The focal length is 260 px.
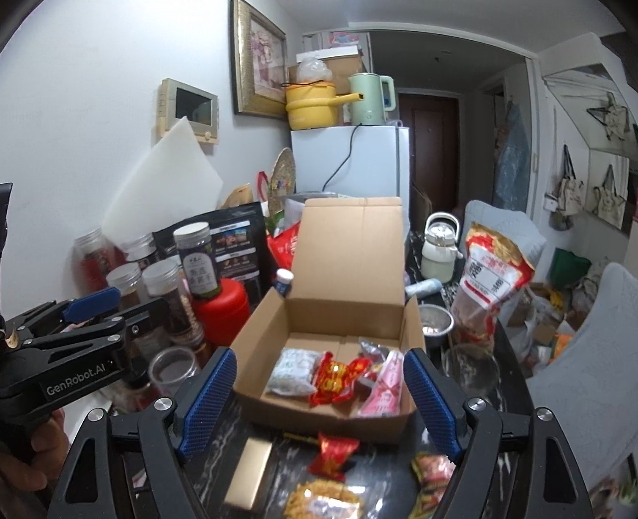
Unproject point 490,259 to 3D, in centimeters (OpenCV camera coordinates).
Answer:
(30.7, -0.5, 39.4)

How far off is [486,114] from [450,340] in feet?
10.89

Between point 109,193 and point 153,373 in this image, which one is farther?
point 109,193

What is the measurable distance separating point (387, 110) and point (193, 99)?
81.9 cm

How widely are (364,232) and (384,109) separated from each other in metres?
0.77

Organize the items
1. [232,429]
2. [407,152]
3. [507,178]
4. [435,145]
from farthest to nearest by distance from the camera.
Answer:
[435,145], [507,178], [407,152], [232,429]

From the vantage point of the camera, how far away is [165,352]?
34.5 centimetres

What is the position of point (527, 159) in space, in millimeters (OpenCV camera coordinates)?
(1613, -817, 1436)

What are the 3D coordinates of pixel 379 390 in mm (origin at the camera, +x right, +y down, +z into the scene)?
(92, 197, 352)

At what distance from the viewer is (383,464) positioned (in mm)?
265

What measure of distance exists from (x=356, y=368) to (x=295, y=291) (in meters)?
0.20

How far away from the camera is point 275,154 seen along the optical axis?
1113 mm

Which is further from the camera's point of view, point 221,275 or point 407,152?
point 407,152

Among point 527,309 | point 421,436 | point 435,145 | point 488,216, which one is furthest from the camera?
point 435,145

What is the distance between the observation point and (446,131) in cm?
318.5

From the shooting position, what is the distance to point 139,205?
1.393 ft

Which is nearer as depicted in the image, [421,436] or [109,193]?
[421,436]

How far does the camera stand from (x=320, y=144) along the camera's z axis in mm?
1055

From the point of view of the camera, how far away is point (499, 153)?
1752mm

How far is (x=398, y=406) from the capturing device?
0.34 meters

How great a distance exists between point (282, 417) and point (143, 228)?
1.417 feet

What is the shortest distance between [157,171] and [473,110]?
3757 mm

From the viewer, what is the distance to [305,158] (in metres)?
1.10
